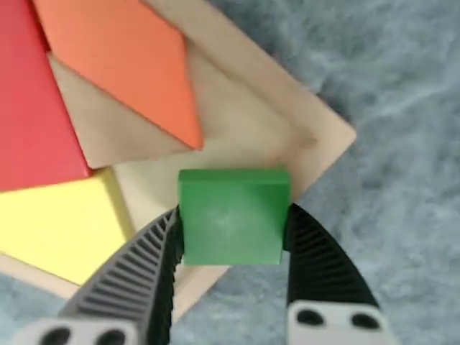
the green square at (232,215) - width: 3.7 centimeters
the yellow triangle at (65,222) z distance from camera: 12.3 centimeters
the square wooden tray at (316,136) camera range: 11.1 centimeters
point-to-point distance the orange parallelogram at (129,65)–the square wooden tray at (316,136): 6.4 centimeters
